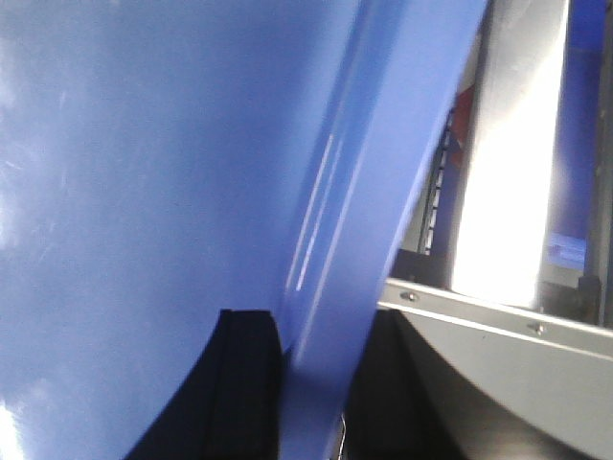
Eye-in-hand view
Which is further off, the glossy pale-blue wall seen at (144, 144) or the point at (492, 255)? The point at (492, 255)
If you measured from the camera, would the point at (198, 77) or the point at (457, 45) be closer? The point at (457, 45)
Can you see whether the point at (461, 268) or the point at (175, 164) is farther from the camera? The point at (461, 268)
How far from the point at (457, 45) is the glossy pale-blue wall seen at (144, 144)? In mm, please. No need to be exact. 110 millimetres
